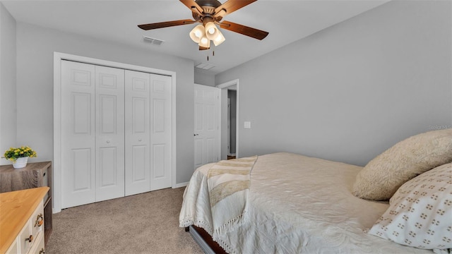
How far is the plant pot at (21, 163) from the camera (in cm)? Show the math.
Endpoints: (12, 163), (27, 162)
Real size ~ 14.5 cm
Size in pixels = sqrt((27 - 12)**2 + (163 - 162)**2) = 15 px
Focal length ~ 180 px
Distance = focal length * real size / size in pixels = 180 * 14.5 / 15 = 174.0 cm
